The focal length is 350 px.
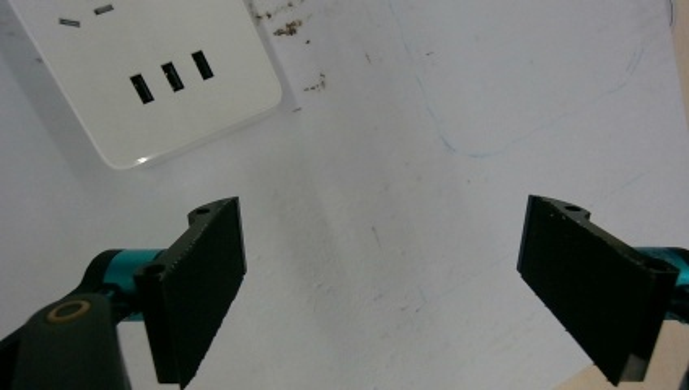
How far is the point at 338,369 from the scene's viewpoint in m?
0.219

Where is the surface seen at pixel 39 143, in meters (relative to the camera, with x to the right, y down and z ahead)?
(-0.147, -0.025, 0.170)

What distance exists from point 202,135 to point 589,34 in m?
0.258

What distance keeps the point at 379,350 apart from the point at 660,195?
24.7cm

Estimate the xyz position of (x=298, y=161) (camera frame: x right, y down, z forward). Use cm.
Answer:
(-2.6, -1.9, 20.0)

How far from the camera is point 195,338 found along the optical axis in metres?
0.073

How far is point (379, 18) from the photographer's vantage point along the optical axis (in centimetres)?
20.3

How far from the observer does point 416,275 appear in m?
0.225

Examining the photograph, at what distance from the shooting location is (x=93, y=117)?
149 millimetres

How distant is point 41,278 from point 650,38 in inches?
16.14

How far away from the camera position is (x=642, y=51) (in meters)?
0.252

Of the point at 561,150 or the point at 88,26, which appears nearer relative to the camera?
the point at 88,26

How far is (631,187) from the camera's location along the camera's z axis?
263 millimetres

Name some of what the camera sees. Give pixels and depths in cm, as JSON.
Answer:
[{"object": "power strip", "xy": [153, 73], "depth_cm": 15.3}]

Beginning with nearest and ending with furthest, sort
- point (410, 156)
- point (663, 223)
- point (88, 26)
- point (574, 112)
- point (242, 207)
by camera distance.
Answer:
point (88, 26) < point (242, 207) < point (410, 156) < point (574, 112) < point (663, 223)

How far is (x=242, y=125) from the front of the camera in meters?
0.191

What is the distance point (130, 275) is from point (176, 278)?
0.51 inches

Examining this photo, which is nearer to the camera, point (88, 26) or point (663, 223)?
point (88, 26)
